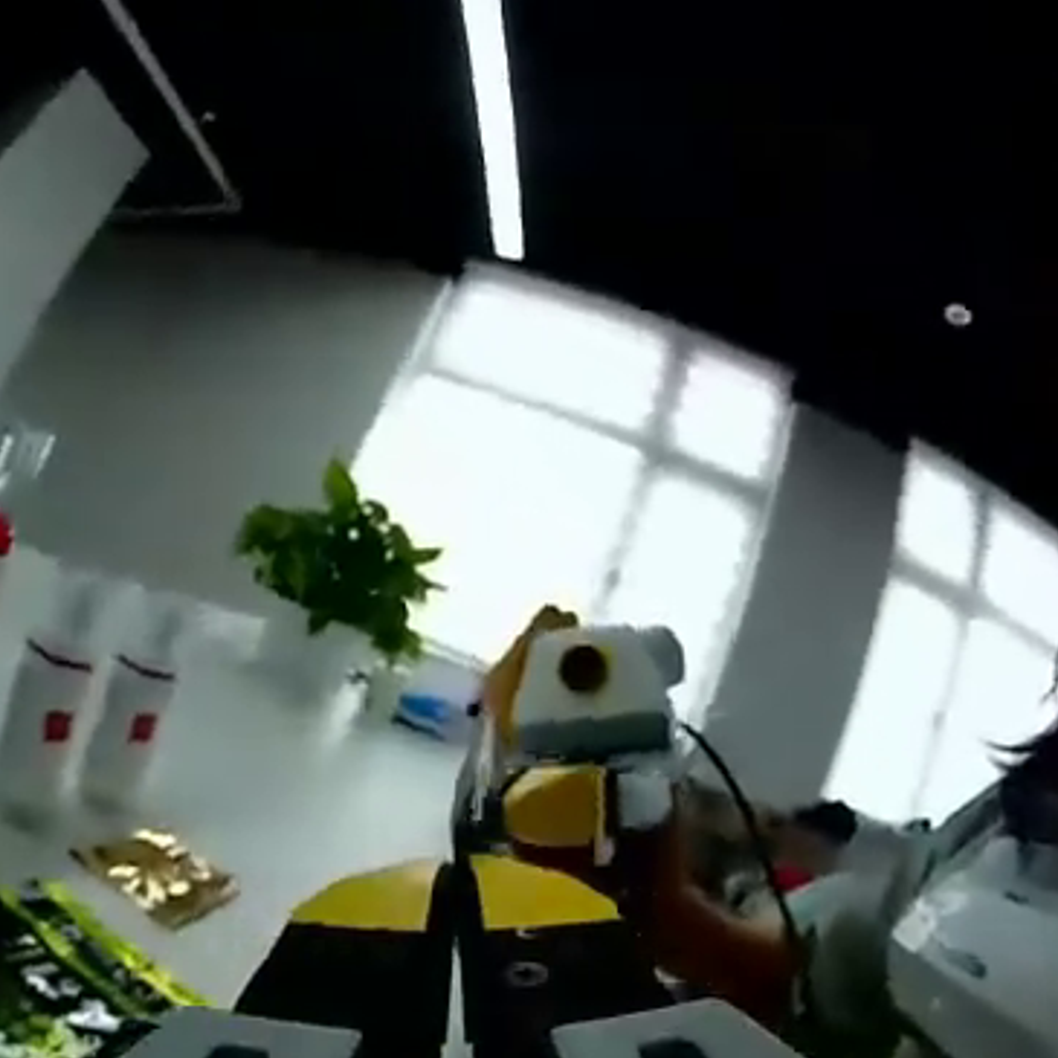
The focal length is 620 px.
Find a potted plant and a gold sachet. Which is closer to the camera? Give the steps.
Potted plant: at (340, 563), depth ~ 102.6 cm
Gold sachet: at (149, 862), depth ~ 24.7 cm
Compare the depths: 24.7 < 102.6
Closer: gold sachet
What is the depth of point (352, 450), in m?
2.663
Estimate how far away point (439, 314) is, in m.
2.782
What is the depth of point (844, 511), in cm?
234.8
